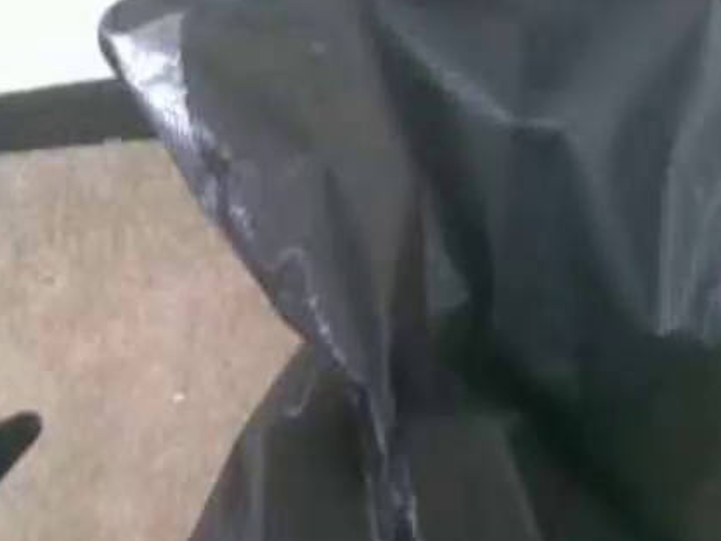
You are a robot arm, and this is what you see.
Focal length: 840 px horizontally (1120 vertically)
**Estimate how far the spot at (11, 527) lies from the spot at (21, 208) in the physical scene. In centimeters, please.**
22.8 centimeters

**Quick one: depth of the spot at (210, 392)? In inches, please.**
23.6 inches

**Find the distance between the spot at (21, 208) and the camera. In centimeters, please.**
73.3 centimeters

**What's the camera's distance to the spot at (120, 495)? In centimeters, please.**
59.0 centimeters

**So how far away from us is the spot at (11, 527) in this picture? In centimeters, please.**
60.8 centimeters

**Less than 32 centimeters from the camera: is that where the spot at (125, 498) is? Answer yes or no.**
No

